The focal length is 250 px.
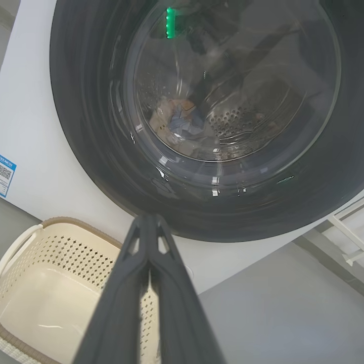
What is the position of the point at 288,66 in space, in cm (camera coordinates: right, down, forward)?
(14.4, -15.6, 34.4)

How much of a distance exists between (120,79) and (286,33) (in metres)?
0.226

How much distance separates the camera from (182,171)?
17.24 inches

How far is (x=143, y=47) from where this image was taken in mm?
334

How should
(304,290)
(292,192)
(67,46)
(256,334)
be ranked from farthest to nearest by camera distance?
(304,290) → (256,334) → (292,192) → (67,46)

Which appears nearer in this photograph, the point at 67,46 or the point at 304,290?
the point at 67,46

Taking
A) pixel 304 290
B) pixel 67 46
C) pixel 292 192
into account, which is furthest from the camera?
pixel 304 290

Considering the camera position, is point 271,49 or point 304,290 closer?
point 271,49

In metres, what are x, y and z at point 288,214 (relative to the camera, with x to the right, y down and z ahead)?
(0.167, 0.051, 0.413)

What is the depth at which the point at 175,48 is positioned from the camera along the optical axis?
0.352 metres

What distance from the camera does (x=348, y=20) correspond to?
28.1 centimetres

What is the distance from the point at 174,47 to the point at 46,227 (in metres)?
0.356

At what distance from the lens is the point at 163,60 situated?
35.9cm

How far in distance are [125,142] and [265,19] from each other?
0.822 ft

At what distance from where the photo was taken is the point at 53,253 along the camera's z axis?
47.5 centimetres

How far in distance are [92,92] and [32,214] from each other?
1.108 feet

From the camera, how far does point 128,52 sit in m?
0.330

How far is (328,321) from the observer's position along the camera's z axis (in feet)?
3.646

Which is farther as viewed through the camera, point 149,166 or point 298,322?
point 298,322

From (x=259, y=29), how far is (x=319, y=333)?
3.680ft

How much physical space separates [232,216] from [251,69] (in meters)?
0.232

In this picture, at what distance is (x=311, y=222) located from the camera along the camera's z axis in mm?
411

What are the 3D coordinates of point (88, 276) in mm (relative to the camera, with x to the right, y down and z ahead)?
(-199, 203, 515)
